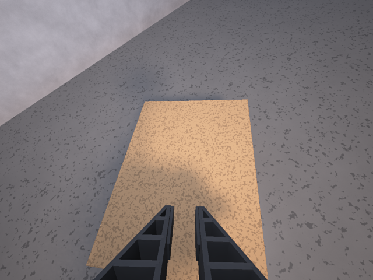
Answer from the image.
| spatial distance the box at column 185, row 177 to the spot at column 141, row 224 | 0.06 m |
| the box at column 185, row 177 observed depth | 0.18 m |
| nearest pick (the spot at column 89, row 175, the spot at column 141, row 224) | The spot at column 141, row 224 |
| closer to viewer the spot at column 67, row 217 vs the spot at column 212, row 172 | The spot at column 212, row 172 |
| distant one of the spot at column 184, row 129, the spot at column 327, row 84 | The spot at column 327, row 84 |
